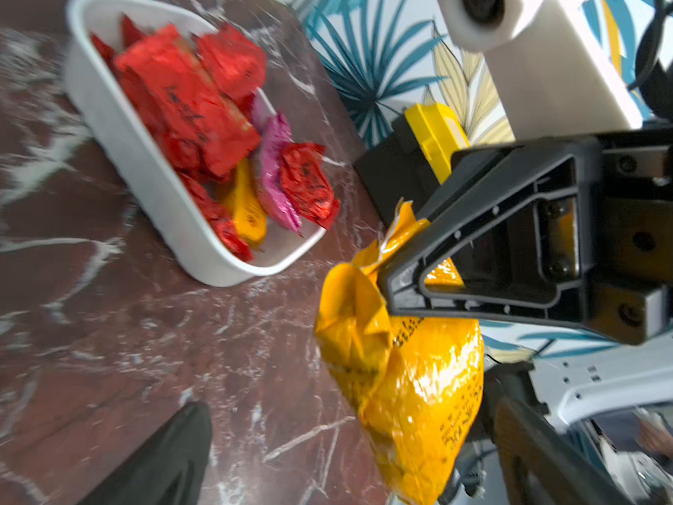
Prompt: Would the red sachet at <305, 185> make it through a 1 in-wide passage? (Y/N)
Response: N

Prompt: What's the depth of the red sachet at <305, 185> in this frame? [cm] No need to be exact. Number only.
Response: 34

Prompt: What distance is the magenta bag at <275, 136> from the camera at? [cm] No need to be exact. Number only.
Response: 32

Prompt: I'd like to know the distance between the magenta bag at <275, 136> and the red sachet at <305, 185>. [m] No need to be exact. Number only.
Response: 0.05

